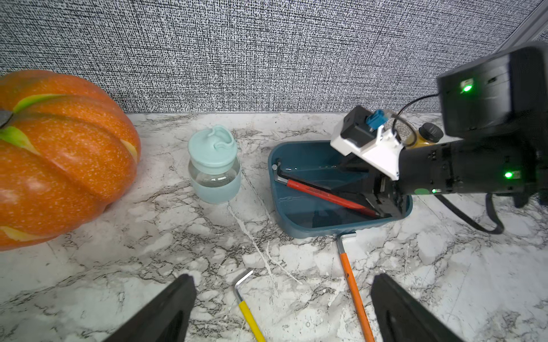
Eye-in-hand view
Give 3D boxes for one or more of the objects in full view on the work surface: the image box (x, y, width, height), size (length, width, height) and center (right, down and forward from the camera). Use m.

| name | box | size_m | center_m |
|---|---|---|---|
| glass jar | [188, 125, 53, 79] | [0.068, 0.067, 0.109] | [-0.091, 0.005, 0.299] |

